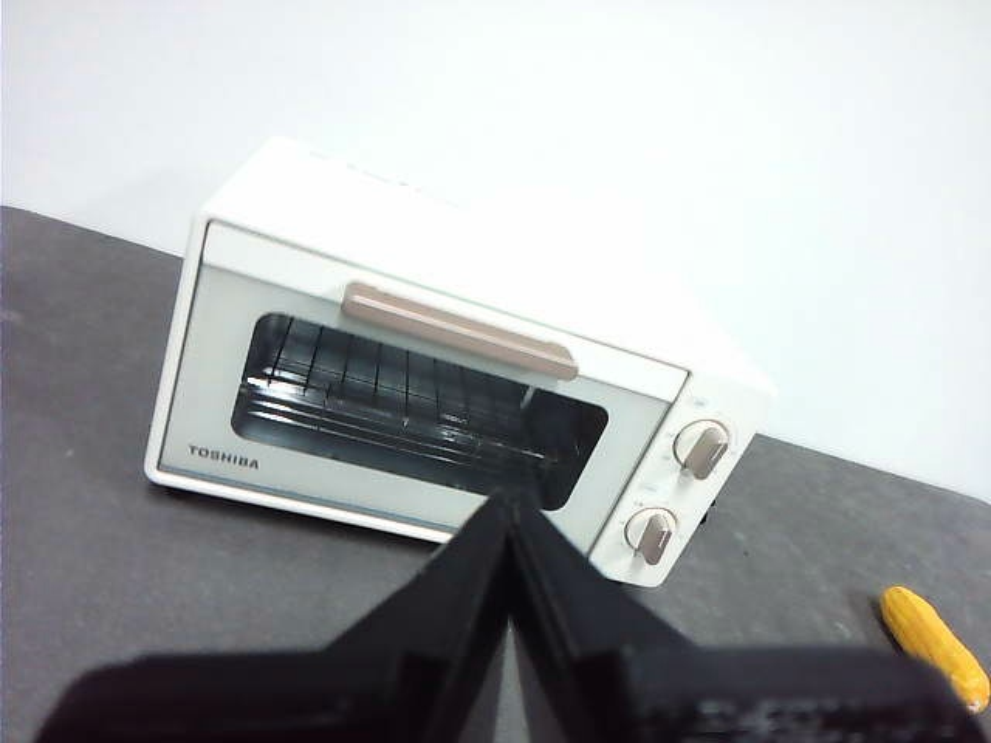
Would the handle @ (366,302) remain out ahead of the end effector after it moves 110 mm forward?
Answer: Yes
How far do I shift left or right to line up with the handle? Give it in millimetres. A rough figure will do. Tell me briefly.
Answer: About 75 mm left.
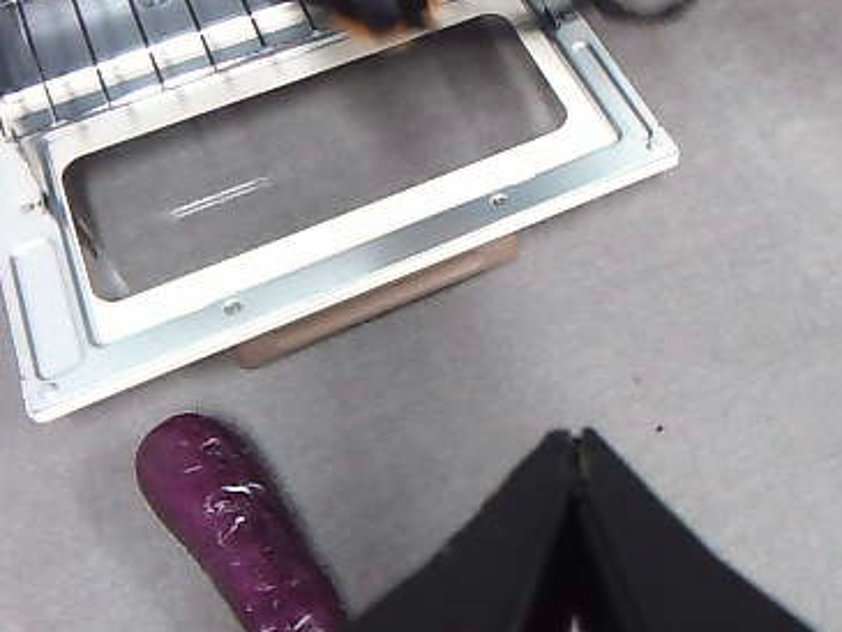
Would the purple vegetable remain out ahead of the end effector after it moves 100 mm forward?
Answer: Yes
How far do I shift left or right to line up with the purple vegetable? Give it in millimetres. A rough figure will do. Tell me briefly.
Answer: About 144 mm left.
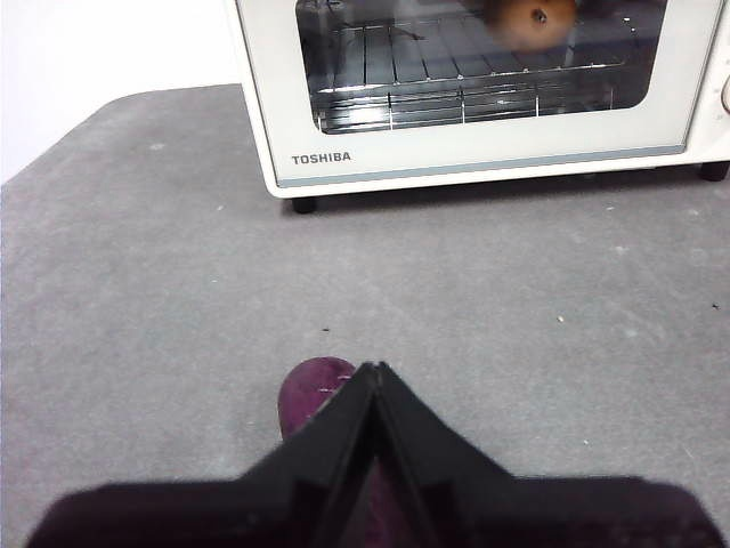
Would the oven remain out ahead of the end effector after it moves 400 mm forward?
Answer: No
